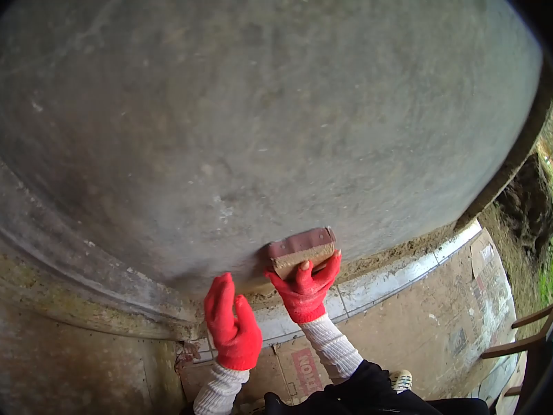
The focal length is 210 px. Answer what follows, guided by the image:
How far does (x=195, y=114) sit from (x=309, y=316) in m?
0.353

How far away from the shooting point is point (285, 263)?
0.288 m

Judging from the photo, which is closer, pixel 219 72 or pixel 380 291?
pixel 219 72

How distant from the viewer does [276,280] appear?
34.5 cm

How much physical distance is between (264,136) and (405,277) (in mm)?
657

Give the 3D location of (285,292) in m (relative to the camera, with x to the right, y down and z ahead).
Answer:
(0.016, 0.141, 0.334)

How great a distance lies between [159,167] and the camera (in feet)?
0.483

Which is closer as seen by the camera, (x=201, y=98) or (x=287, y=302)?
(x=201, y=98)

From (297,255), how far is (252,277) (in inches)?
6.77

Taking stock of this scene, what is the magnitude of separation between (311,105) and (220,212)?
0.138m

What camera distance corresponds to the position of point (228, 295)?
24.3 cm

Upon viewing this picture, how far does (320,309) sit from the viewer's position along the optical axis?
1.170 ft

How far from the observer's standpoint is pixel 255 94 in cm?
12.4

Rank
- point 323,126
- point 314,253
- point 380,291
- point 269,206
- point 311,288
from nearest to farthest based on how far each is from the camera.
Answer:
point 323,126 < point 269,206 < point 314,253 < point 311,288 < point 380,291

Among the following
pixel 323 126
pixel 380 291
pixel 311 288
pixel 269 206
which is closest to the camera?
pixel 323 126

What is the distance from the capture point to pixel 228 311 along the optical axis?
0.243 metres

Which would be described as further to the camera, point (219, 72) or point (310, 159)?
point (310, 159)

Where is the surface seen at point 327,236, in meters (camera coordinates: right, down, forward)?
(0.073, 0.042, 0.296)

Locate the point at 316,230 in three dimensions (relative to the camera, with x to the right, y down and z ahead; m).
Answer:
(0.057, 0.033, 0.300)

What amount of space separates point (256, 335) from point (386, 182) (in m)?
0.269

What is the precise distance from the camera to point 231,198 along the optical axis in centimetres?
20.2

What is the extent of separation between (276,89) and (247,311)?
0.833 feet

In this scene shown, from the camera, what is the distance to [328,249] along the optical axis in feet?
0.942
